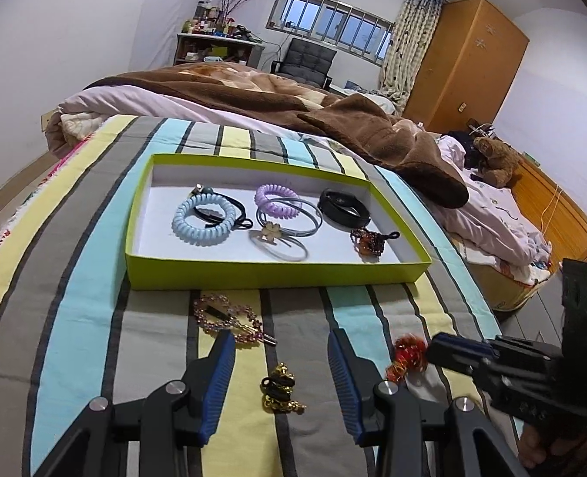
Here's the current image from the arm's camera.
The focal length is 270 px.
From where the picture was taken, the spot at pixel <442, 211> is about 685 mm away.
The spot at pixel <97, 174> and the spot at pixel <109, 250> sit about 127 mm from each other.
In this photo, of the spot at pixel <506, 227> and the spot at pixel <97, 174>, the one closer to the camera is the spot at pixel <97, 174>.
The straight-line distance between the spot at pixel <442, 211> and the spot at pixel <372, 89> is 2208 mm.
